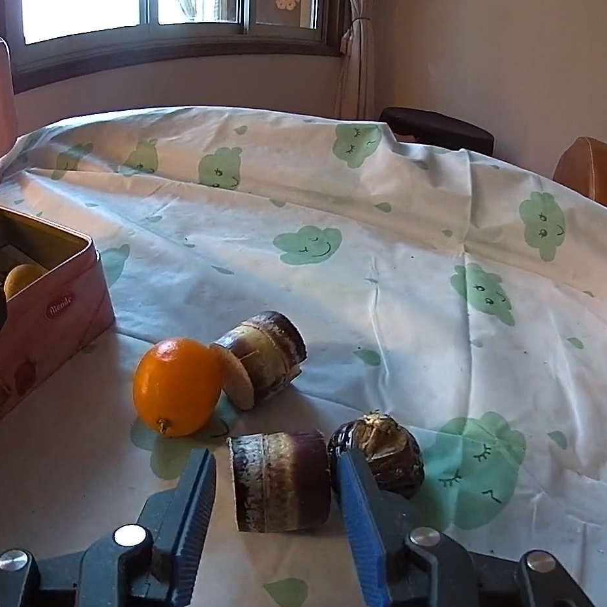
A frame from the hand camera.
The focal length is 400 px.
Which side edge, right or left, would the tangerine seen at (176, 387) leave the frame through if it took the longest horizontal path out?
right
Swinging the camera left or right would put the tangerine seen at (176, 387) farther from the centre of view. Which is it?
right
